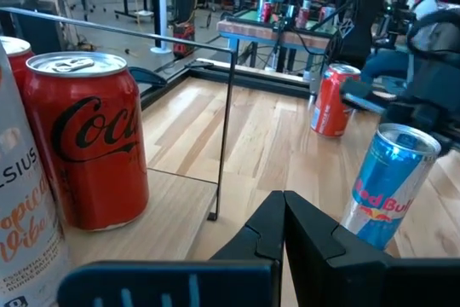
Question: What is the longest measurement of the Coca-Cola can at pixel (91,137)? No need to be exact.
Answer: Roughly 128 millimetres.

